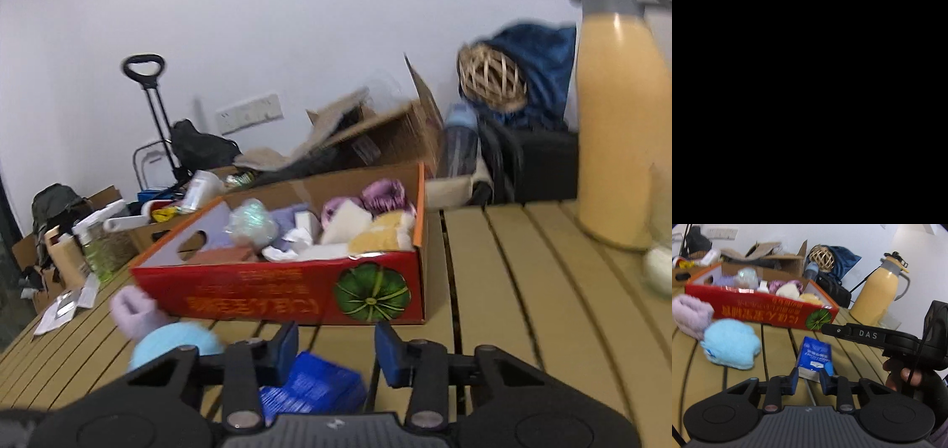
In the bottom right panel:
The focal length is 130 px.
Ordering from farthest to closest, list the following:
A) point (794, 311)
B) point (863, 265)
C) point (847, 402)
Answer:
point (863, 265), point (794, 311), point (847, 402)

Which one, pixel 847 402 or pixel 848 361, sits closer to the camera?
pixel 847 402

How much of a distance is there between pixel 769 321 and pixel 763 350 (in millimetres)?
66

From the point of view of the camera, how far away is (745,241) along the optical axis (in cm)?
62.1

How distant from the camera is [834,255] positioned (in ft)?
2.453

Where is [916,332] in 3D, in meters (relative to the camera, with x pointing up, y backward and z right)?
(0.085, -1.244, 1.394)

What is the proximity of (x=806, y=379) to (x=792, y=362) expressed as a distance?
3.6cm

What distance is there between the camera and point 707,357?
0.127m

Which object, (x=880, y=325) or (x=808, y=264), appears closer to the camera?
(x=880, y=325)

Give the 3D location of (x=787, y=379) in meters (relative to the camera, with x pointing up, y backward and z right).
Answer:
(-0.034, -0.103, -0.018)

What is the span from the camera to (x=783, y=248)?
0.697 metres

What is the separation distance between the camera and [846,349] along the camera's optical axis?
0.292 m

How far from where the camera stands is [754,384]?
0.276 ft

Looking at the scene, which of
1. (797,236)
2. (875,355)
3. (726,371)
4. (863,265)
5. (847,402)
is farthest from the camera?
(863,265)

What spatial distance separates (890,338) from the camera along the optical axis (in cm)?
10.6

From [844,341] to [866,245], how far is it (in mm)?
1147

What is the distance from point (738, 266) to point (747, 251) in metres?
0.574

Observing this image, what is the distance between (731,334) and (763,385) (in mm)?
94

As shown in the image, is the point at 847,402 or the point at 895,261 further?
the point at 895,261

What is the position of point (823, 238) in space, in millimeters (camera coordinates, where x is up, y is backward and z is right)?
(791, -773, 113)

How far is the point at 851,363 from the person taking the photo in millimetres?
259

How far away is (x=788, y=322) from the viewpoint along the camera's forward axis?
256mm

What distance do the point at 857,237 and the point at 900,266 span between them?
779 millimetres
